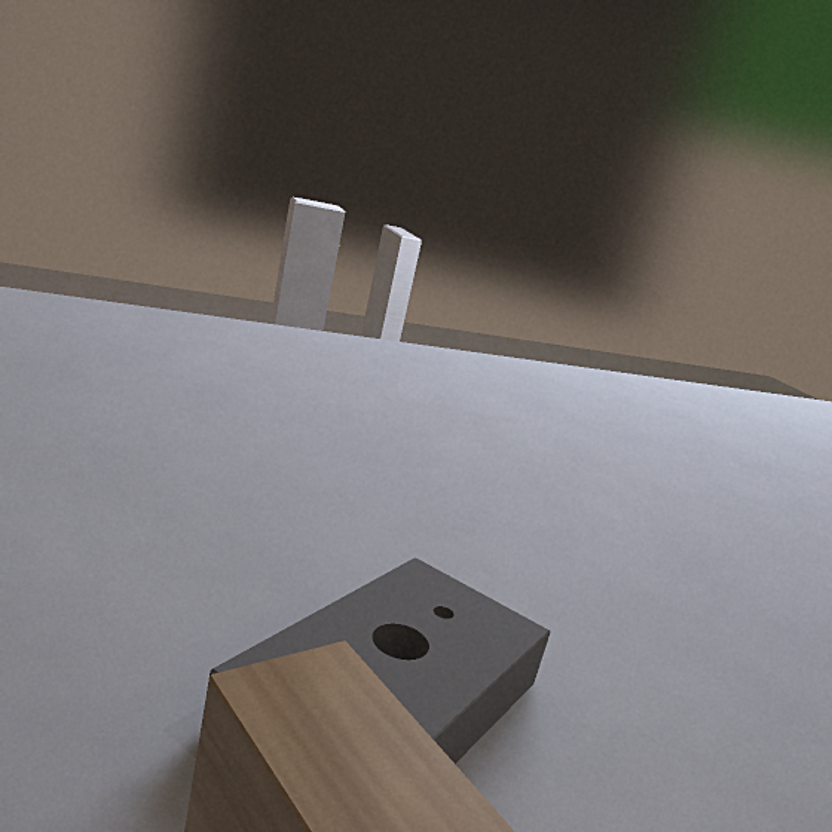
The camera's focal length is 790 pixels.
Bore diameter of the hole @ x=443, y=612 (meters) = 0.007 m
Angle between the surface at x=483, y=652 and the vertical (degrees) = 90 degrees
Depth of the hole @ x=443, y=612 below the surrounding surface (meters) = 0.004 m
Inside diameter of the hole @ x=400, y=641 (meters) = 0.019 m
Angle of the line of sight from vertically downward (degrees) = 71 degrees
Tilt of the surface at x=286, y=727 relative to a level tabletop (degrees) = 0 degrees
